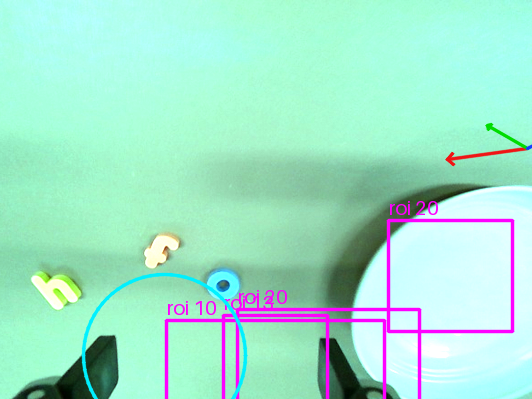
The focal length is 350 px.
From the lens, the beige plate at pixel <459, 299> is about 28.8 centimeters away.
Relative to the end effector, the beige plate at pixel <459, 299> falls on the right.
